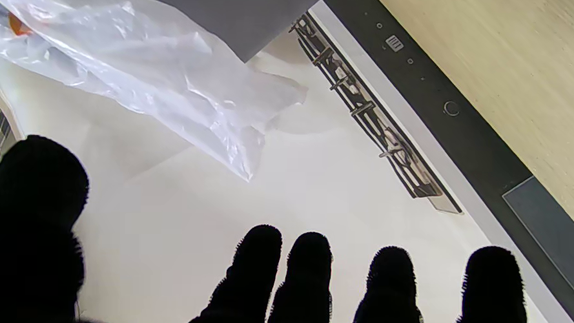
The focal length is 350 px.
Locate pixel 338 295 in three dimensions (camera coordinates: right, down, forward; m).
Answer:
(0.070, 0.188, 0.506)

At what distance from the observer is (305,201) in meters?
0.528

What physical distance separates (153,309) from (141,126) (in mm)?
282

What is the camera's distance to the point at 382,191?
529mm

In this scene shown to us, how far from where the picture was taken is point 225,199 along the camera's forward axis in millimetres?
522

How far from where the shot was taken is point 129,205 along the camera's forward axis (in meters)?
0.526

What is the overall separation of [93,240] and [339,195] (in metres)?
0.382

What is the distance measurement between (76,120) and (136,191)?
171mm

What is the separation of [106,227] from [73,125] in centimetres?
18.8

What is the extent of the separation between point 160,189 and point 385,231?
341mm

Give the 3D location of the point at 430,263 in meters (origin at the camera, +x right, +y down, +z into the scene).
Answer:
(0.199, 0.142, 0.519)

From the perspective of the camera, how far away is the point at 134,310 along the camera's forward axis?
49.2 cm

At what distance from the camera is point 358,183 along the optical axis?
530 mm

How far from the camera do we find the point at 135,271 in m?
0.504

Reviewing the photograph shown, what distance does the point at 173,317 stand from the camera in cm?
48.9

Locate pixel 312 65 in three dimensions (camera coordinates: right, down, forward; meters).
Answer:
(0.039, -0.155, 0.576)

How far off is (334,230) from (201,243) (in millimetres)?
194

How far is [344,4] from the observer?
0.584 meters
